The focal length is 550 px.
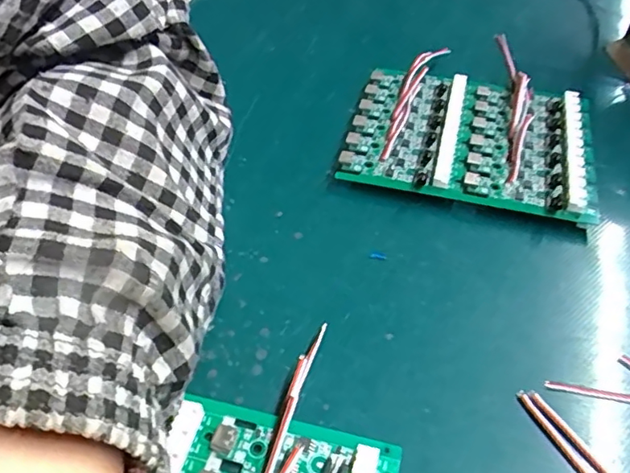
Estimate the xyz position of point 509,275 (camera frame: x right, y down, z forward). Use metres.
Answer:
(0.086, 0.017, 0.245)

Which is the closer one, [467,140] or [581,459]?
[581,459]

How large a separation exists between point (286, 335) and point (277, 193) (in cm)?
8.4

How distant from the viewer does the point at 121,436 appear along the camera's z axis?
13.7 cm

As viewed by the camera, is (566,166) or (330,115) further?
(330,115)

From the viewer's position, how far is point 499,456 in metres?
0.19

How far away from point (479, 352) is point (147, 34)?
182 mm

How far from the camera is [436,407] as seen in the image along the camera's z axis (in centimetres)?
20.5

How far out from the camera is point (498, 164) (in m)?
0.28

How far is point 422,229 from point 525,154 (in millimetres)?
72

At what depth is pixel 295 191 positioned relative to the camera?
282 mm

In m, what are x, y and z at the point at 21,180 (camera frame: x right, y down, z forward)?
(-0.085, -0.016, 0.160)

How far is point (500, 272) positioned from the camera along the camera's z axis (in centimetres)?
24.7

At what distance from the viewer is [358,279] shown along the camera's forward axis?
24.5 centimetres

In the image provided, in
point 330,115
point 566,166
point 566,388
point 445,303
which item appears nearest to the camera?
point 566,388

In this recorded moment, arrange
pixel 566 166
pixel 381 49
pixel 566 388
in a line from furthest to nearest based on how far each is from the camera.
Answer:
pixel 381 49
pixel 566 166
pixel 566 388

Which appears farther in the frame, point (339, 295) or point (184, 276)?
point (339, 295)

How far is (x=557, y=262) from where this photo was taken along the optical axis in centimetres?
24.9

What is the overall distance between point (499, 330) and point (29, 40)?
213 millimetres

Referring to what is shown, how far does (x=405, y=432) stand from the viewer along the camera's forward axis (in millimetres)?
199

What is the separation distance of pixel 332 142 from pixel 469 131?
0.241 ft

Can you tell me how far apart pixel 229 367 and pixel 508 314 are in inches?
4.61

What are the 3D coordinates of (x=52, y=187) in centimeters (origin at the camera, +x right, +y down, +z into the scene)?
(-7.8, -1.4, 16.5)
